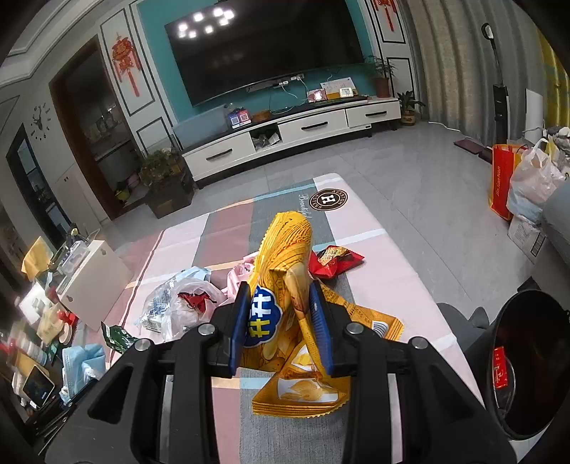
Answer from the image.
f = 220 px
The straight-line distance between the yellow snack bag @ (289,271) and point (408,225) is 960 millimeters.
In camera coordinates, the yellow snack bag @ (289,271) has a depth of 109 millimeters.
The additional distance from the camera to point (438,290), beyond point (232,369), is 540 millimeters.
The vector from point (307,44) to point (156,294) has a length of 2161 millimeters.
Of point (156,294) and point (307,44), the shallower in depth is point (156,294).
